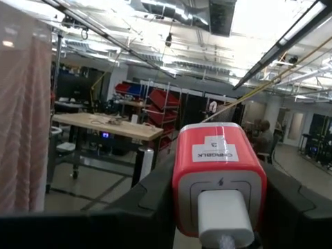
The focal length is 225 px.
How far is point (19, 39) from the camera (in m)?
1.034
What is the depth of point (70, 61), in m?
4.225
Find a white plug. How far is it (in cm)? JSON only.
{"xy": [225, 216], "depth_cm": 6.8}
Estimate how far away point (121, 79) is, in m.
4.696
